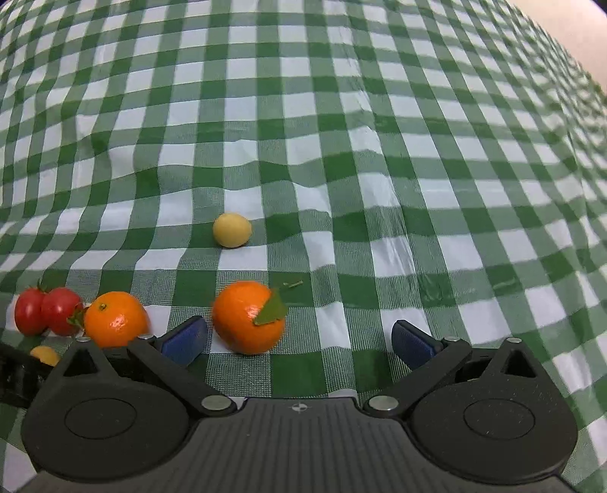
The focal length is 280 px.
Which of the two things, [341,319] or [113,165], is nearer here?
[341,319]

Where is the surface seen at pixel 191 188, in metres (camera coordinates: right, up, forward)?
(-0.095, 0.057, 0.230)

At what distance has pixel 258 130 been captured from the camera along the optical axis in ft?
0.858

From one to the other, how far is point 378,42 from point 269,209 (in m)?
0.273

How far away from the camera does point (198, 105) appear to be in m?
0.257

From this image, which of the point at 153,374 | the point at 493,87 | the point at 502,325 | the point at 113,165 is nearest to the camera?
the point at 153,374

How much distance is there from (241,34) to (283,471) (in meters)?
0.386

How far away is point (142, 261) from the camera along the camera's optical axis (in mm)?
185

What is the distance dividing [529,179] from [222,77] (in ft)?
1.159

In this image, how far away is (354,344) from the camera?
15.0 cm

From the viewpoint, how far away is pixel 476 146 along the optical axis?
0.800 ft

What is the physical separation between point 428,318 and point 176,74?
0.343 metres

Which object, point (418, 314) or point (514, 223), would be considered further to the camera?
point (514, 223)

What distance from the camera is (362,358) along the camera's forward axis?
0.144 meters

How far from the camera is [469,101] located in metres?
0.267

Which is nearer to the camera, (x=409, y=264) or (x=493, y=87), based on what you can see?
(x=409, y=264)

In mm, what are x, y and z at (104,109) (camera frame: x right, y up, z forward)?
(-223, 165, 234)

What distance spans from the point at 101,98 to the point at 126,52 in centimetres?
7.2

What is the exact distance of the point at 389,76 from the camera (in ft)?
0.897

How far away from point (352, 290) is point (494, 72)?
40.1 centimetres

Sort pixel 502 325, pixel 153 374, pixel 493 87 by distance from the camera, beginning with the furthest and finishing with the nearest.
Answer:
1. pixel 493 87
2. pixel 502 325
3. pixel 153 374

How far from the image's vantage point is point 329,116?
26.0 centimetres

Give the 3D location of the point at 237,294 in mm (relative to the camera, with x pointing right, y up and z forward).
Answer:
(-30, -19, 132)
